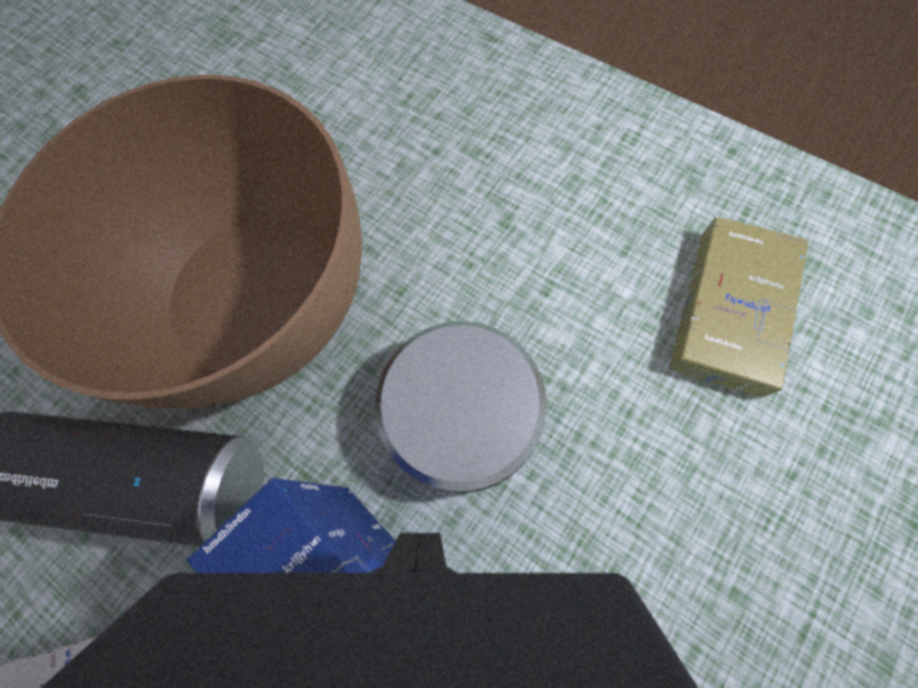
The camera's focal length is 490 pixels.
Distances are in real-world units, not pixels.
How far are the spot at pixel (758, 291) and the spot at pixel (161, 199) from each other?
about 34.1 centimetres

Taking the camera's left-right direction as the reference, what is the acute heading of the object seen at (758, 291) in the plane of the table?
about 70 degrees

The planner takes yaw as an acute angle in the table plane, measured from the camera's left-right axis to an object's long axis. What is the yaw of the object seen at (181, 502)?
about 6 degrees

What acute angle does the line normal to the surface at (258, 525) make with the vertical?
about 0 degrees

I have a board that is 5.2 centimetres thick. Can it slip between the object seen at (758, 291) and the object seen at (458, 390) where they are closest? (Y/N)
Y

